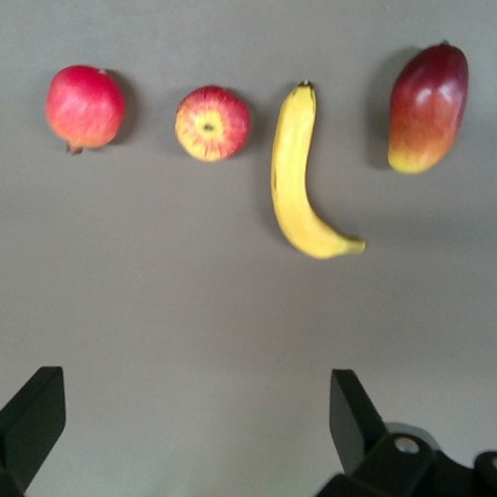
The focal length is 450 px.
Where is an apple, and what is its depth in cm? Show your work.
Pixel: (212, 123)
Edges: (208, 162), (216, 86)
Size in pixels = sqrt((216 - 208)**2 + (162 - 86)**2) = 76 px
True size ~ 7.0 cm
Depth = focal length * true size / size in pixels = 450 * 7.0 / 76 = 41.4 cm
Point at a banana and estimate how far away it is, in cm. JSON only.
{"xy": [298, 188], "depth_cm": 46.1}
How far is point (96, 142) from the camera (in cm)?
44.4
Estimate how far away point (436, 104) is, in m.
0.405
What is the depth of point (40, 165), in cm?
51.2
